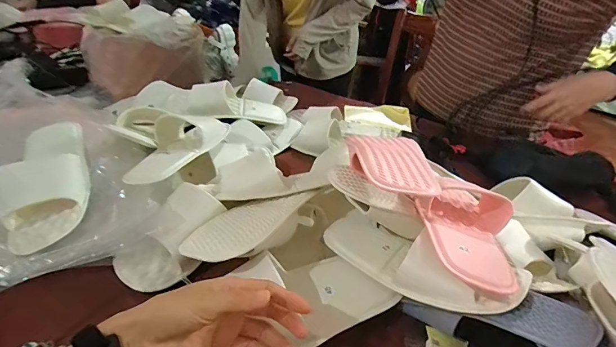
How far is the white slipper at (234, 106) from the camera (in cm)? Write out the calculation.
Opposite edges: (186, 102), (285, 113)
Physical size across the view: about 21.2 cm
Size in the image = sqrt((285 - 186)^2 + (113 - 102)^2) = 100 px
Focal length: about 380 px
Depth = focal length * physical size / size in the image = 380 * 21.2 / 100 = 80.6 cm
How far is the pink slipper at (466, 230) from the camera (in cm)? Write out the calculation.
Opposite edges: (468, 183), (468, 285)
Physical size across the view: about 12.0 cm
Size in the image = 285 - 183 = 102 px
Depth = focal length * physical size / size in the image = 380 * 12.0 / 102 = 44.7 cm
